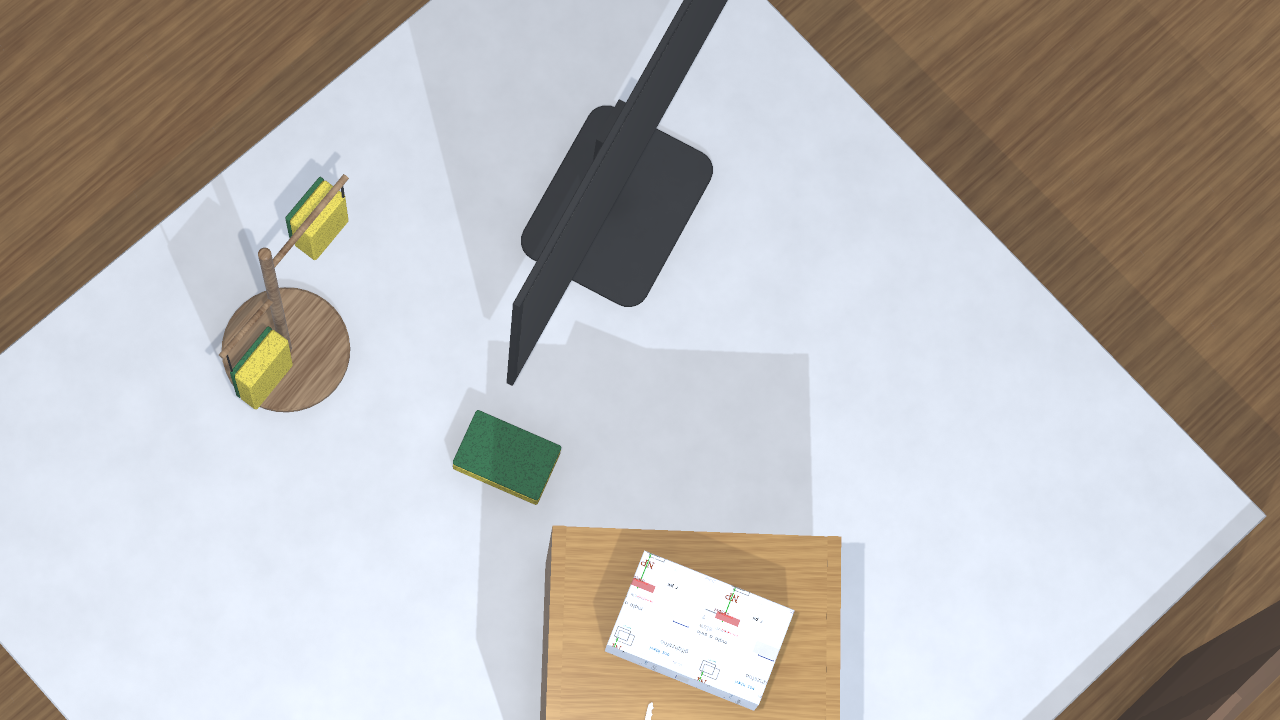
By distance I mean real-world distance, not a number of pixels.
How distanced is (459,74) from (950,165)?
103.2 centimetres

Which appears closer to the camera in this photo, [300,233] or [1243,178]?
[300,233]

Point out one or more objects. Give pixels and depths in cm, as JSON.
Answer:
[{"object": "sponge", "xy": [261, 368], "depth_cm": 317.3}]

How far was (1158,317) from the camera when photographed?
417.4 cm

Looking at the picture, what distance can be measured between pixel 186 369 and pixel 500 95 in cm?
51.2

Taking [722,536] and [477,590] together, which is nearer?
[722,536]

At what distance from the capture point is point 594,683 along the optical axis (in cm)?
303.2

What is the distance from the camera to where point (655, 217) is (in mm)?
3408

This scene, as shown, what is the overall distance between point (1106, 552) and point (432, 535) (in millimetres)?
805

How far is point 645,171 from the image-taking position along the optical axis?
3.42 metres

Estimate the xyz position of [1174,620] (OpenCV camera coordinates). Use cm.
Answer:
(77.6, 37.8, 406.1)

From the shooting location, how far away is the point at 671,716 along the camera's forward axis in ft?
9.94

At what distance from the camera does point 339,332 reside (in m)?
3.34

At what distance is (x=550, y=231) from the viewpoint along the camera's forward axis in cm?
339.4

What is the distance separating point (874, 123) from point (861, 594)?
0.59m

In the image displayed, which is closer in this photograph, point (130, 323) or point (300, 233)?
point (300, 233)

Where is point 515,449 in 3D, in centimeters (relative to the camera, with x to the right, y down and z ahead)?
(-14.7, 10.6, 330.1)

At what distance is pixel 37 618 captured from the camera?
324.7cm
